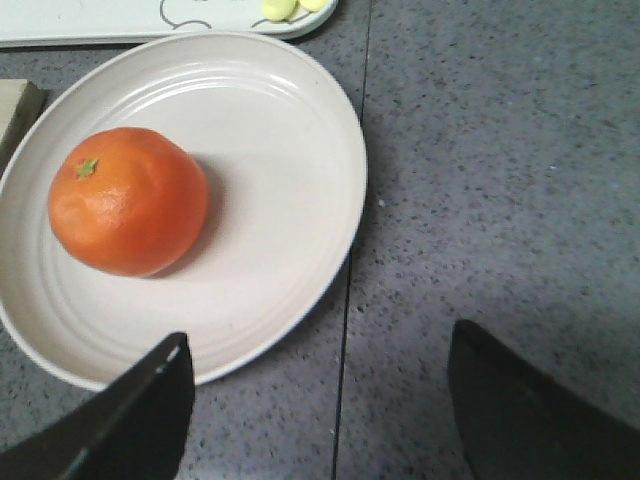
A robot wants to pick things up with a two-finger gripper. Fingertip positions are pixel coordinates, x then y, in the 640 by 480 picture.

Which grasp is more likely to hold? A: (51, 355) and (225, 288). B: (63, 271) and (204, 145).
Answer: B

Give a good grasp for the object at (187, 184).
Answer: [[68, 278], [205, 145]]

